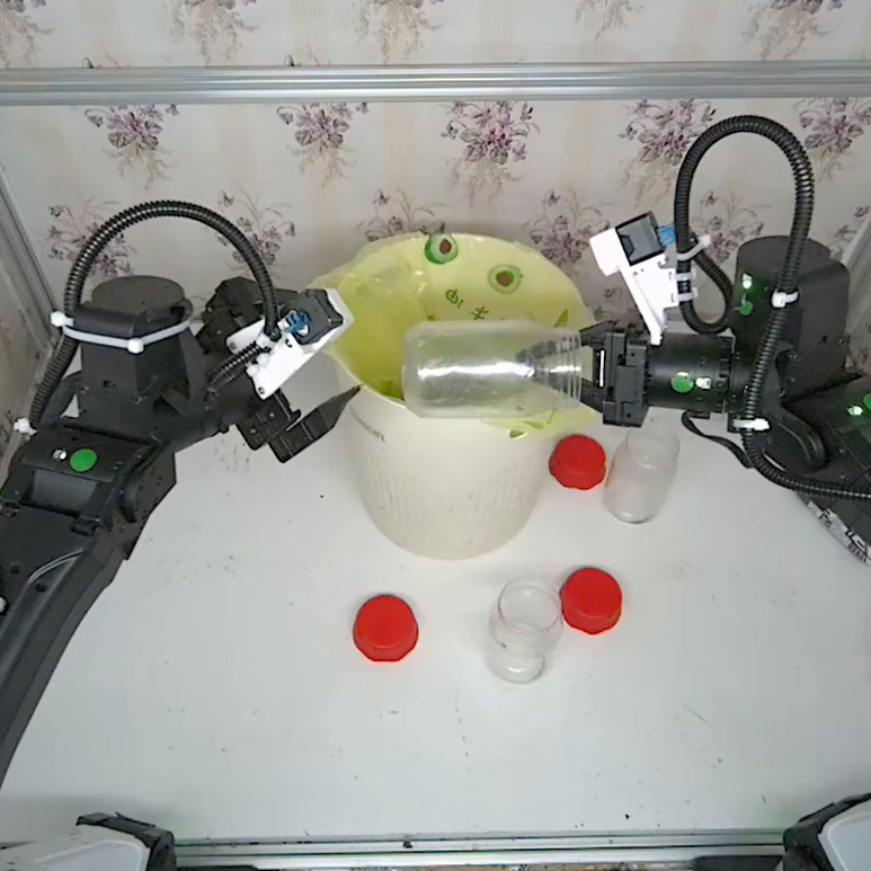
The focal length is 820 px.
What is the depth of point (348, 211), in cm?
114.1
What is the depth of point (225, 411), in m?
0.594
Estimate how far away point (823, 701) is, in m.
0.888
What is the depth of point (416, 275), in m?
0.918
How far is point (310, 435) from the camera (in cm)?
63.9
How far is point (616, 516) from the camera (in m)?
1.021
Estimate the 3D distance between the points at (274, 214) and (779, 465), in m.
0.811
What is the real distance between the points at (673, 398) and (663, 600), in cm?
43.8
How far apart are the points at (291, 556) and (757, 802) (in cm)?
57.0
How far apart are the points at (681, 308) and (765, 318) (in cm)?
8.9
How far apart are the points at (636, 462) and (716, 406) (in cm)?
34.8
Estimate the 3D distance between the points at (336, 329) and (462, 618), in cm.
46.9
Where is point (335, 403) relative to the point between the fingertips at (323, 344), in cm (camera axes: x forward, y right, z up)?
-5.6, 1.6, -5.1
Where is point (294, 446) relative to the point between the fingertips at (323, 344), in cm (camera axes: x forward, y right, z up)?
-5.1, -1.7, -8.5
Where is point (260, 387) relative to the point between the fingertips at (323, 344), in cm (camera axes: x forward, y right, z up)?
-9.1, -3.6, -3.8
